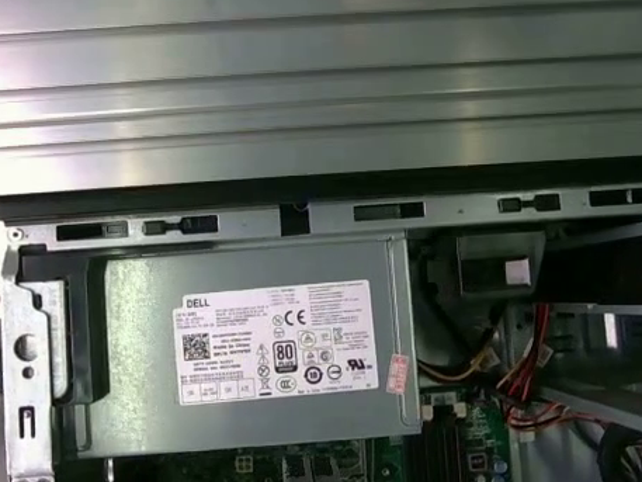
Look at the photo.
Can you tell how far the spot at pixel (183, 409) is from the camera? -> 0.208 m
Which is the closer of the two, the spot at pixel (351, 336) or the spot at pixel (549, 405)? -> the spot at pixel (351, 336)
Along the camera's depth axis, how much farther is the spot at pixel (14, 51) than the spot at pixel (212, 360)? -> 0.163 m
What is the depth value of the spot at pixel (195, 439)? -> 0.207 m
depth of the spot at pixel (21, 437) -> 0.187 m
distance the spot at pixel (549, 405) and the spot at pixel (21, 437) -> 0.294 m
